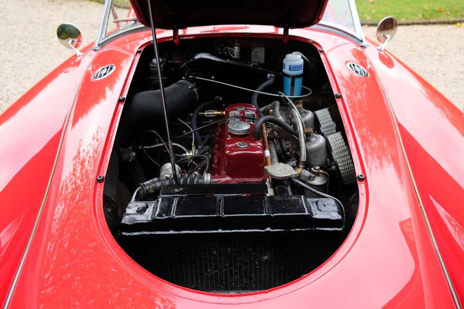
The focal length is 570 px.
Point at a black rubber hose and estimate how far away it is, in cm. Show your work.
Location: (152, 107)
Edge pixels: (118, 127), (194, 88)
Apparent size = √((194 − 118)² + (127 − 88)²) = 85 px
True size ≈ 25.6 cm
Depth = focal length × true size ÷ apparent size = 570 × 25.6 ÷ 85 = 171.7 cm
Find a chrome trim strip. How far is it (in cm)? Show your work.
Location: (419, 202)
Edge pixels: (378, 79), (458, 307)
Apparent size = √((458 − 378)² + (307 − 79)²) = 242 px
True size ≈ 53.4 cm
Depth = focal length × true size ÷ apparent size = 570 × 53.4 ÷ 242 = 125.8 cm
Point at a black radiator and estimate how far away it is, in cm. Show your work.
Location: (231, 236)
Edge pixels: (119, 238), (340, 236)
Apparent size = √((340 − 119)² + (238 − 236)²) = 221 px
True size ≈ 49.3 cm
Depth = focal length × true size ÷ apparent size = 570 × 49.3 ÷ 221 = 127.2 cm
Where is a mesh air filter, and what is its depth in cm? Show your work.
Location: (342, 157)
Edge pixels: (333, 133), (351, 183)
Apparent size = √((351 − 333)² + (183 − 133)²) = 53 px
True size ≈ 13.5 cm
Depth = focal length × true size ÷ apparent size = 570 × 13.5 ÷ 53 = 145.2 cm
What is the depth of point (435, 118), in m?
1.639
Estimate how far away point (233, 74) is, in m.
1.980
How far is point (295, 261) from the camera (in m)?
1.299
